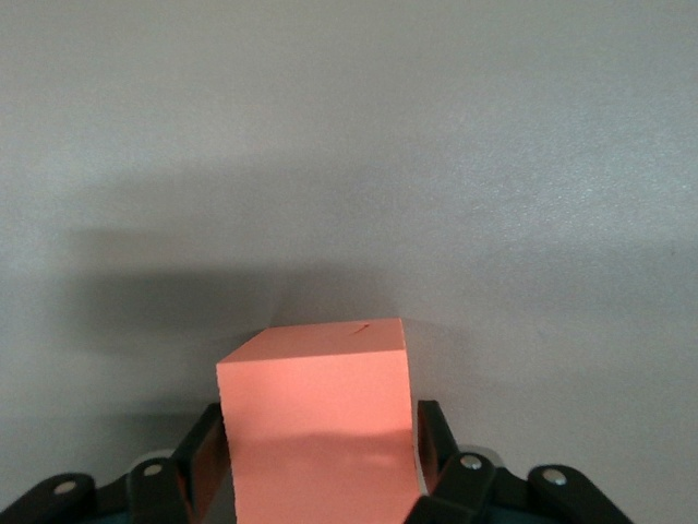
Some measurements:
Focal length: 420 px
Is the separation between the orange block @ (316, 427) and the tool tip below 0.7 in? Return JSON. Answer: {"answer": false}
